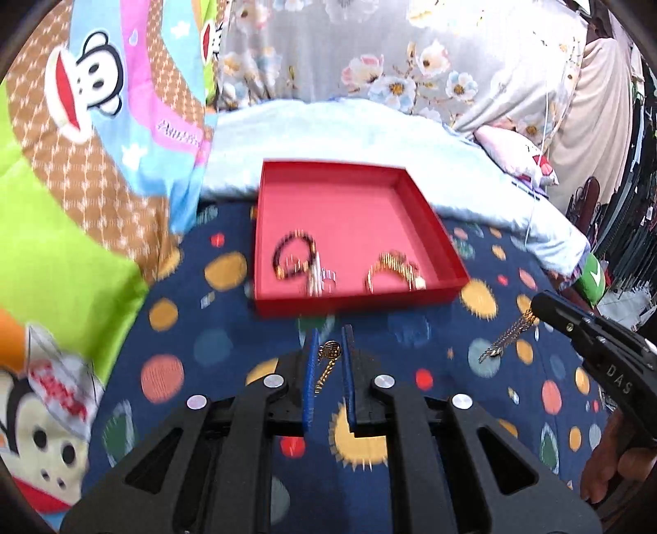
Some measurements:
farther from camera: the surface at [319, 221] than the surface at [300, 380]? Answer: yep
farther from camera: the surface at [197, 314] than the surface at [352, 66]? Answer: nope
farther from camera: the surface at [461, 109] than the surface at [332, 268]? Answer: yep
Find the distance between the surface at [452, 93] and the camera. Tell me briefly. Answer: 88.4 centimetres or so.
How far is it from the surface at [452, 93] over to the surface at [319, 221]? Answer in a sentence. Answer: That's roughly 110.4 centimetres.
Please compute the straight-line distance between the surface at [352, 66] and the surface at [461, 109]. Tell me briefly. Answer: Roughly 57.1 centimetres.
